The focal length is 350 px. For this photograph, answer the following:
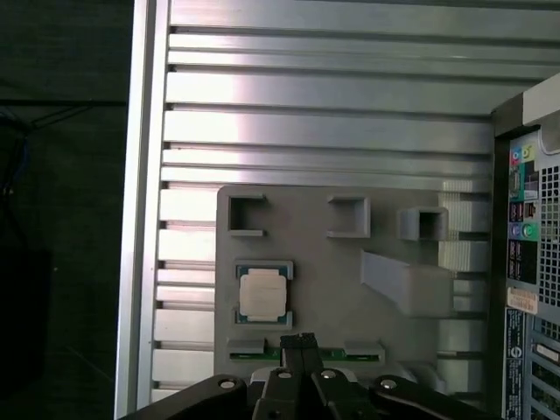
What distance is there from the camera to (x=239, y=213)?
335mm

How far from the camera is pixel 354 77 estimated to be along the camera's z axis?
1.146 ft

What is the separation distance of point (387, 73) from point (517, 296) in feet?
0.80

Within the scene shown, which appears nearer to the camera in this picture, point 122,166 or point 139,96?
point 139,96

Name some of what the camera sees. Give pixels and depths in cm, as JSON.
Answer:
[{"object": "narrow green circuit strip", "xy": [335, 354], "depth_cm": 31.8}, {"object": "cpu", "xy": [262, 292], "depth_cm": 32.2}, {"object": "grey fixture tray", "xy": [332, 297], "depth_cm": 33.7}]

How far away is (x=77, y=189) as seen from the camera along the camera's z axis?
119.3 centimetres

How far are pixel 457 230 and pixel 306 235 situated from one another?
15.1cm

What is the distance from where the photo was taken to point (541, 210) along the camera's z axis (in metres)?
0.29

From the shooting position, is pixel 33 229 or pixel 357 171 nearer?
pixel 357 171

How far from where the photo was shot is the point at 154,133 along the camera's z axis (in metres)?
0.35

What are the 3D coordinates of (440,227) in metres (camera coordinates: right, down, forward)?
(0.143, 0.012, 0.304)

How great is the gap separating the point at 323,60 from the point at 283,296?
236mm

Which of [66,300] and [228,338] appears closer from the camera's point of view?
[228,338]

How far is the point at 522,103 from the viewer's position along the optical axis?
29.3cm

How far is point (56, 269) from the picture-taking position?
118.0 cm

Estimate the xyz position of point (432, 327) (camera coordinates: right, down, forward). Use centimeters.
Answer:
(15.1, 11.1, 33.7)

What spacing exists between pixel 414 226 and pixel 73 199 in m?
1.22

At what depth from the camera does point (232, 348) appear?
312 mm
